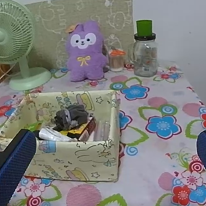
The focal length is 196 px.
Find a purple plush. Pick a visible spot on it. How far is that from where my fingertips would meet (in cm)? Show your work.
Where the fingertips would meet: at (117, 129), depth ≈ 12.9 cm
Purple plush: at (85, 52), depth ≈ 65.7 cm
Forward = object depth - fingertip depth = 65.7 - 12.9 = 52.8 cm
Right of the fingertips ≈ -10.5 cm
Down from the fingertips ≈ -11.6 cm
Straight-line distance = sqrt(forward^2 + right^2 + down^2) = sqrt(52.8^2 + (-10.5)^2 + (-11.6)^2) = 55.1 cm
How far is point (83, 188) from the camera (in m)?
0.289
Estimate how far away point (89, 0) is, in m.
0.700
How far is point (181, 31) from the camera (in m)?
0.745
